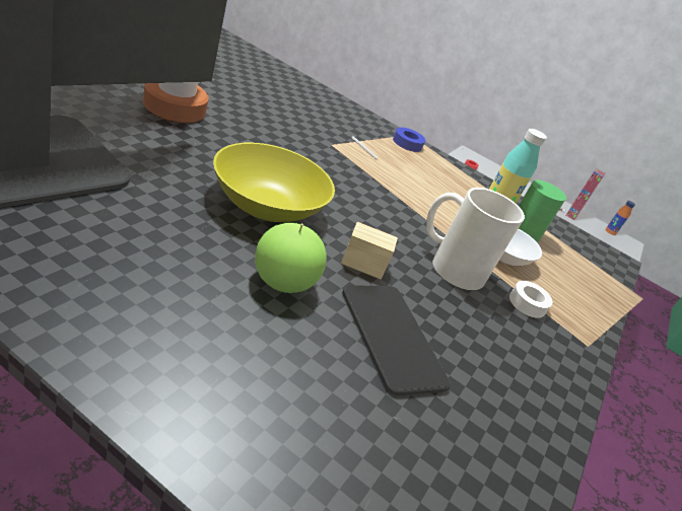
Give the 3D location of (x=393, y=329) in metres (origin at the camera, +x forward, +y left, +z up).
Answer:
(0.638, -0.059, -0.082)

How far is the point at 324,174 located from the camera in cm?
79.2

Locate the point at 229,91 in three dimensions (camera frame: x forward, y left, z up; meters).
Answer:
(1.030, 0.199, 0.294)

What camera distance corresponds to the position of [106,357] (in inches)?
19.73

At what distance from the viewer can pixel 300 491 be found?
458 mm

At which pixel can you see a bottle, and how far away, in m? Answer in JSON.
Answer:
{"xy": [519, 166], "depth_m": 0.879}

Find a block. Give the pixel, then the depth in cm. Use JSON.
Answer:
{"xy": [369, 250], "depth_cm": 70.2}

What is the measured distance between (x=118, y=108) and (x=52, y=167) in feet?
0.70

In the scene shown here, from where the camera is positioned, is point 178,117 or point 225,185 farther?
point 178,117

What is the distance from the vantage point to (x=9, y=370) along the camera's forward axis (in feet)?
1.61

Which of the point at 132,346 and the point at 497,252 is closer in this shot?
the point at 132,346

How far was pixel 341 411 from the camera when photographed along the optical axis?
1.754ft

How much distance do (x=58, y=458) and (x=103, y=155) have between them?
2.910 feet

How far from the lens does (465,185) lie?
1033mm

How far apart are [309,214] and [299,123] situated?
353 mm

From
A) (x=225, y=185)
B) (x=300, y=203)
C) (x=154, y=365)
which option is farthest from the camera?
(x=300, y=203)

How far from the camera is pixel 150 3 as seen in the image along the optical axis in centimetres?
66.8

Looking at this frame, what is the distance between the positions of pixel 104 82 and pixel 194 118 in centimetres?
20.3

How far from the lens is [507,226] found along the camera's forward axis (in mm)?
705
